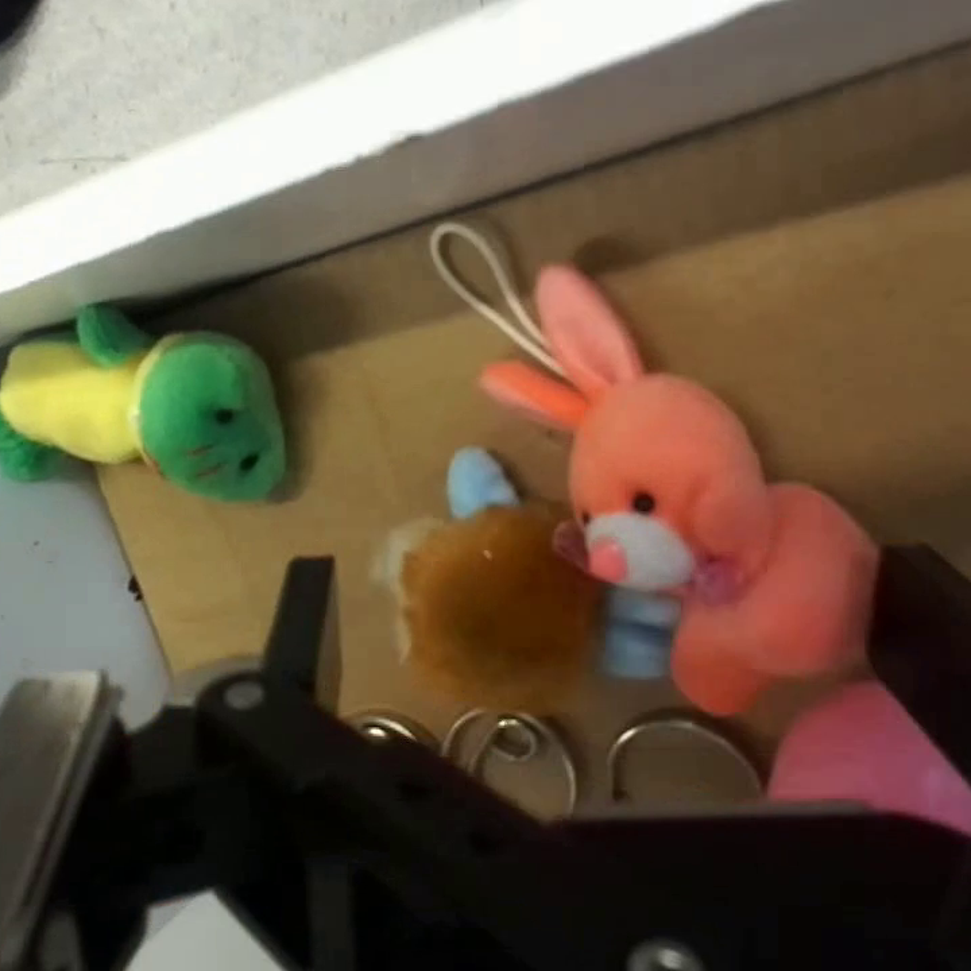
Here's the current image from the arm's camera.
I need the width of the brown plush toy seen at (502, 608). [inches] 1.8 in, roughly.
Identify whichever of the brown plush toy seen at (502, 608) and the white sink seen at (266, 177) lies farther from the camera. The farther one is the brown plush toy.
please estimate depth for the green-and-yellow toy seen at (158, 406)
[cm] It's roughly 21.0 cm from the lens.
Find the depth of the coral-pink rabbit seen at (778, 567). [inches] Maybe 6.9 in.
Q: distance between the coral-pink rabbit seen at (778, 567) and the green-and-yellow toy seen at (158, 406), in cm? About 12.9 cm, straight-line.
